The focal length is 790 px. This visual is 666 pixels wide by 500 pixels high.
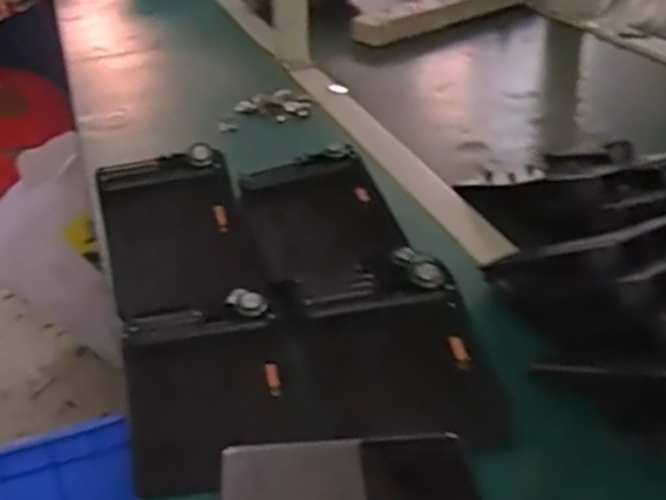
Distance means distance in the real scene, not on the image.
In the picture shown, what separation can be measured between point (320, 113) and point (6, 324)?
1.327m

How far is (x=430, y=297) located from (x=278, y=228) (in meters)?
0.154

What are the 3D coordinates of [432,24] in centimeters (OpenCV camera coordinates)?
(15.1, -36.4, 131.8)

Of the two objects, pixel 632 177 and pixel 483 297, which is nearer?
pixel 483 297

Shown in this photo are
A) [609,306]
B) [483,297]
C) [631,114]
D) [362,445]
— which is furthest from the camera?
[631,114]

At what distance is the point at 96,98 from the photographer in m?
1.162

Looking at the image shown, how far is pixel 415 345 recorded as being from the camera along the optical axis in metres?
0.528

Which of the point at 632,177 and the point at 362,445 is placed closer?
the point at 362,445

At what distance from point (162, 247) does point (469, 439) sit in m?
0.291

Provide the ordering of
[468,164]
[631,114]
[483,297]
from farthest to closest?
[631,114] > [468,164] > [483,297]

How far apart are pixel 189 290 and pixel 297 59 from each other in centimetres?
62.5

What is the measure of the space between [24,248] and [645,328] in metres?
1.426

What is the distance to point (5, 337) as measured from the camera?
191.8 centimetres

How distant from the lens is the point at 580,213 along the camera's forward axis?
0.673m

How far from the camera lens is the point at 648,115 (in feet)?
4.033

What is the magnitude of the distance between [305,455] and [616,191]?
15.92 inches

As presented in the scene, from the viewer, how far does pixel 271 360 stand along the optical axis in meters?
0.523

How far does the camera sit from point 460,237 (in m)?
0.712

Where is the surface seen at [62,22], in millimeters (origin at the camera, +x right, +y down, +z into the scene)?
(-578, -484, 1616)

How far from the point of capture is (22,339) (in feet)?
6.261

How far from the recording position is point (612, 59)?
1268mm

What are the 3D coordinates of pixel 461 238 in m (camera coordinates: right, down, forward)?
(0.106, -0.010, 0.711)

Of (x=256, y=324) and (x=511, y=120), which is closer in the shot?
(x=256, y=324)
